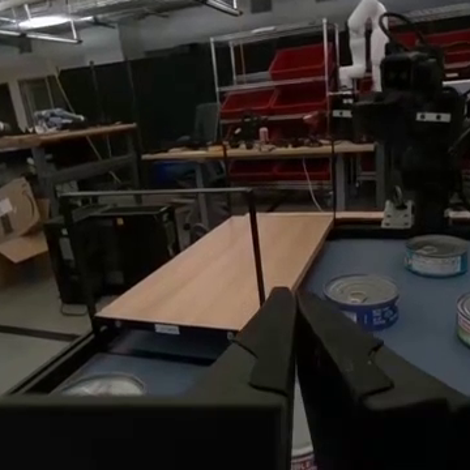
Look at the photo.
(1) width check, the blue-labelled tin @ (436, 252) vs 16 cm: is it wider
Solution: No.
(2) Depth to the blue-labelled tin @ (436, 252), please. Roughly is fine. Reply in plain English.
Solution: Looks like 57 cm.
